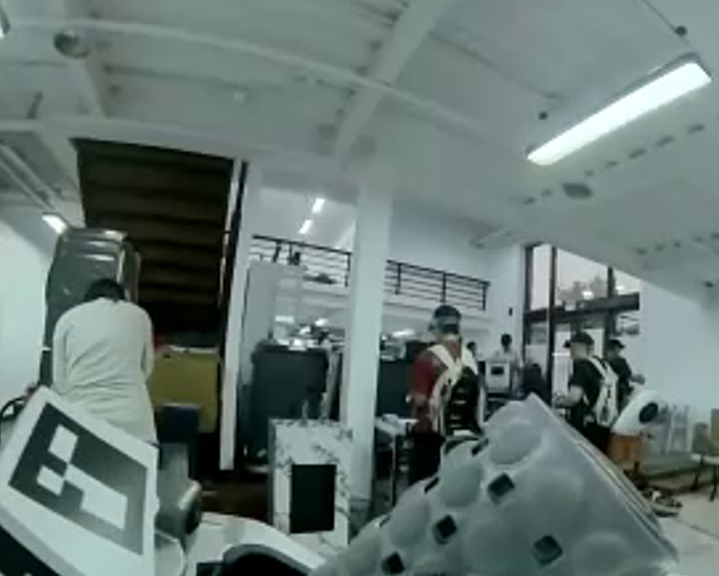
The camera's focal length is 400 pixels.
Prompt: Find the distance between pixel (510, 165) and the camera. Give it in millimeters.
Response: 3025 millimeters

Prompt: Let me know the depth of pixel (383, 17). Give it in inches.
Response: 75.3 inches

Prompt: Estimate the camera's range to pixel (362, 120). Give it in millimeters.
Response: 2525 millimeters

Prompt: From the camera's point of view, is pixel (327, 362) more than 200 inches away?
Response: no

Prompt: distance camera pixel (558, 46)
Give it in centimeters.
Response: 180.0 centimeters

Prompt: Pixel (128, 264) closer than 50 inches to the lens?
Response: no

